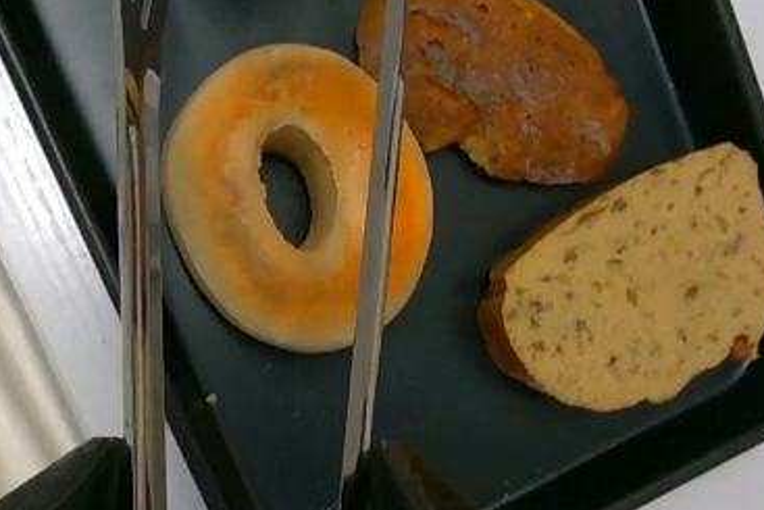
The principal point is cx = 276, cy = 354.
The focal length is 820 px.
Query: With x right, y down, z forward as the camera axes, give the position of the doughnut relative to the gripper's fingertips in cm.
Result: (1.4, -7.3, 12.9)
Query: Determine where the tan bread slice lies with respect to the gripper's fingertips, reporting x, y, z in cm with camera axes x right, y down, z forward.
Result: (13.5, -4.6, 13.7)
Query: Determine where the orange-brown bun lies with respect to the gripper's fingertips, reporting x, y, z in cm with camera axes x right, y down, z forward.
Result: (7.9, -11.2, 11.8)
